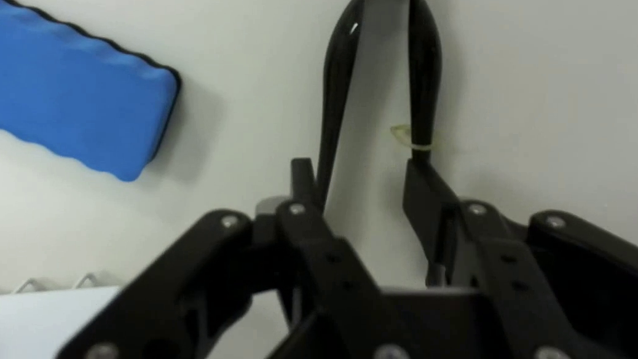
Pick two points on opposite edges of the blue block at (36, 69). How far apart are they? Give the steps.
True size: about 5.3 cm
Edge pixels: (11, 133), (57, 20)
Size in the image = sqrt((57 - 11)^2 + (133 - 20)^2) = 122 px
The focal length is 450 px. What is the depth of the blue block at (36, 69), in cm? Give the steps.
Depth = focal length * true size / size in the image = 450 * 5.3 / 122 = 19.5 cm
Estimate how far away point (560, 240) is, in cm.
11.3
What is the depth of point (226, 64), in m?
0.199
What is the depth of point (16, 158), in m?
0.227
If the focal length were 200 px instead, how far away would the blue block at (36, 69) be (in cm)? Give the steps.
Depth = focal length * true size / size in the image = 200 * 5.3 / 122 = 8.7 cm
